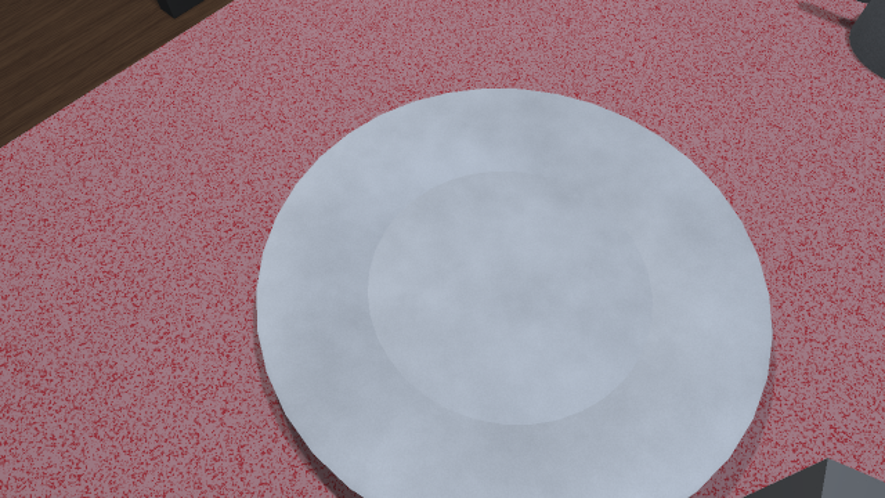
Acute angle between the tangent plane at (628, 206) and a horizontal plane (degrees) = 17
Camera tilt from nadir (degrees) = 31
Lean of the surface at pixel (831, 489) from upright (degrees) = 90
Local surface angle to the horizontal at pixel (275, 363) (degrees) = 9
